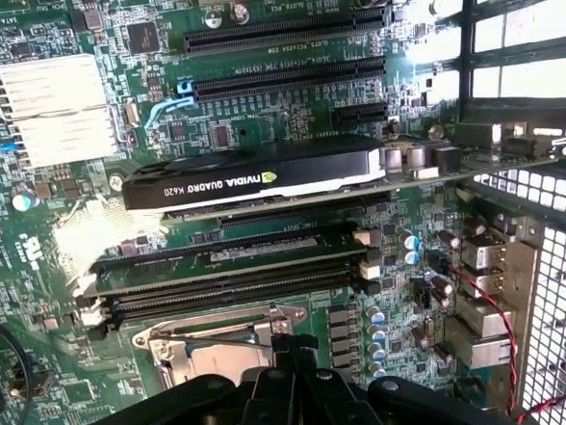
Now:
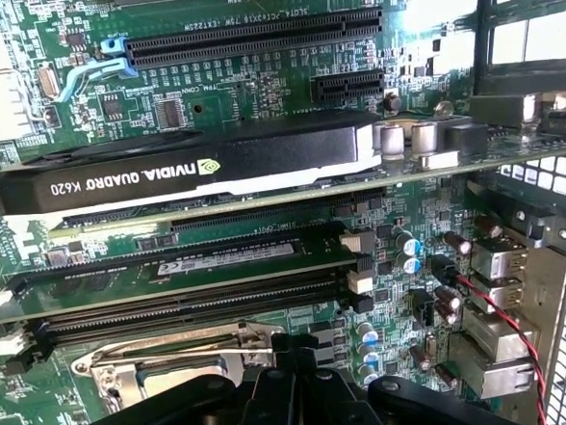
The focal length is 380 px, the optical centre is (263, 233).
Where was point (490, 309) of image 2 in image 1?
[477, 294]
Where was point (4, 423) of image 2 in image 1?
[75, 387]
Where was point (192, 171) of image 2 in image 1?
[257, 180]
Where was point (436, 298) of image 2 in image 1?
[433, 286]
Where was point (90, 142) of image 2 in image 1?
[159, 158]
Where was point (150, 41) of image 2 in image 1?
[211, 83]
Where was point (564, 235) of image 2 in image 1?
[532, 232]
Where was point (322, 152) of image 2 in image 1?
[345, 167]
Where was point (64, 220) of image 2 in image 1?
[168, 213]
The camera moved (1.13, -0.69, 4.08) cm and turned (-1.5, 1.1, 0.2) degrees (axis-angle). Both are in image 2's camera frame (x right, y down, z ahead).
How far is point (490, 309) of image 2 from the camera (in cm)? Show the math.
Match in image 1: (477, 294)
Lens distortion: small
Without the rotation = (477, 294) rotated by (1.5, -1.1, -0.2) degrees = (467, 283)
Disparity in y = 283 − 309 = -26 px
Pixels from centre = 283 − 233 = 50 px
Depth = (focal length × move down − pixels from centre × move ahead) / disparity = (380 × (-0.69) − 50 × 4.08) / (-26) = (-262.2 − 204) / (-26) = -466.2 / (-26) = 17.9 cm
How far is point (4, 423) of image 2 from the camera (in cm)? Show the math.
Match in image 1: (75, 387)
Lens distortion: small
Without the rotation = (75, 387) rotated by (1.5, -1.1, -0.2) degrees = (68, 378)
Disparity in x = 68 − 4 = 64 px
Pixels from centre = 68 − 263 = -195 px
Depth = (focal length × move right − pixels from centre × move ahead) / disparity = (380 × 1.13 − (-195) × 4.08) / 64 = (429.4 − (-795.6)) / 64 = 1225 / 64 = 19.1 cm
